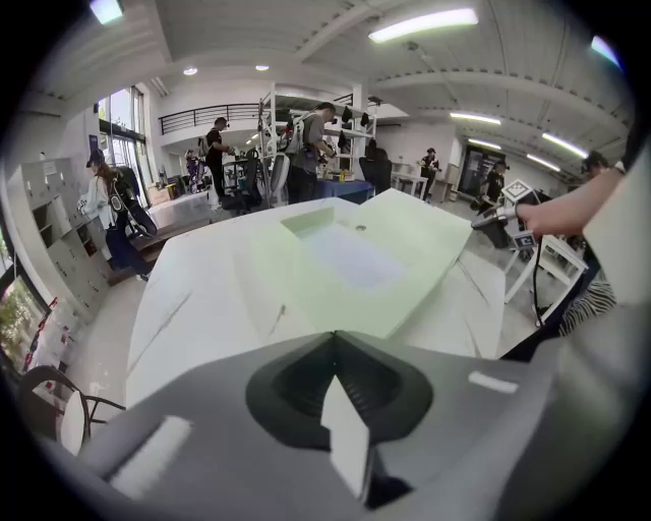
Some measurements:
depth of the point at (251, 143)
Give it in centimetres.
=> 695.8cm
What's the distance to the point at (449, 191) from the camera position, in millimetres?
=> 4255mm
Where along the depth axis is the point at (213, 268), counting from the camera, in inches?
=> 10.5in
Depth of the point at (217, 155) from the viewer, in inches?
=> 83.6in
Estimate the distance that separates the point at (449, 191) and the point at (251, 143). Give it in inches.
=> 387.6in
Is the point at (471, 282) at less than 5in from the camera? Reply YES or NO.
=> NO
